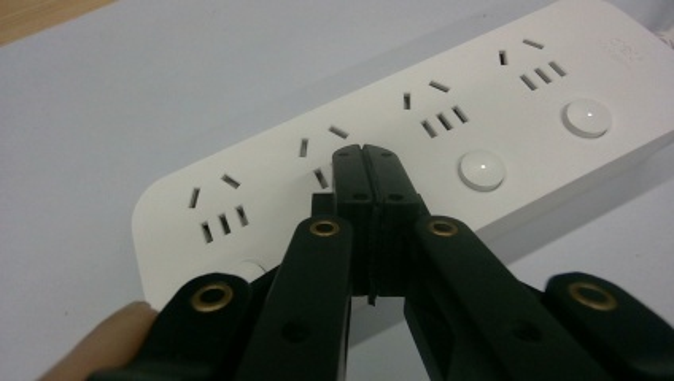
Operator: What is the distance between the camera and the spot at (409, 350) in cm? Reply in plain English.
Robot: Close to 12.3 centimeters.
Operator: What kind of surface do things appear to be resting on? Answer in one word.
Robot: Table
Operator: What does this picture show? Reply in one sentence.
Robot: A black robotic gripper is held over a white power strip with several sockets and round buttons, lying on a pale surface.
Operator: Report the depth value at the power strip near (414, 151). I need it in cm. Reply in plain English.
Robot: Looks like 12.4 centimeters.
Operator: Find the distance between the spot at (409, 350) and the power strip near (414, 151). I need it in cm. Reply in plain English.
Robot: Roughly 7.1 centimeters.
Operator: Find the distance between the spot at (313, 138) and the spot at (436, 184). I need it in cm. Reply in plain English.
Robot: My estimate is 4.8 centimeters.
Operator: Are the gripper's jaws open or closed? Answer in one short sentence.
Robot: The gripper's jaws are closed.
